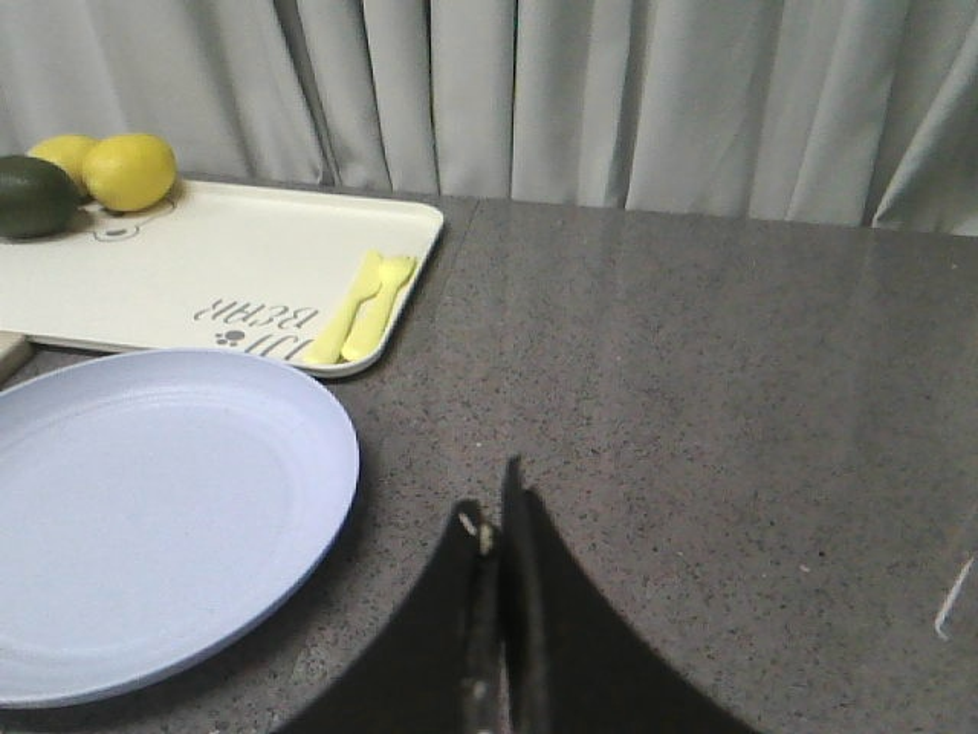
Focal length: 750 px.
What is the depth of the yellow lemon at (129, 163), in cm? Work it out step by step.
Actual size ~ 6.6 cm
Edges: (129, 133), (129, 210)
Apparent size = 210 - 133 = 77 px
Depth = focal length * actual size / apparent size = 750 * 6.6 / 77 = 64.3 cm
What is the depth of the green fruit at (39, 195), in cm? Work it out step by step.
Actual size ~ 6.1 cm
Edges: (39, 159), (39, 236)
Apparent size = 236 - 159 = 77 px
Depth = focal length * actual size / apparent size = 750 * 6.1 / 77 = 59.4 cm
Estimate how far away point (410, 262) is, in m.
0.59
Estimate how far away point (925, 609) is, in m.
0.35
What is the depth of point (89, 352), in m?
0.50
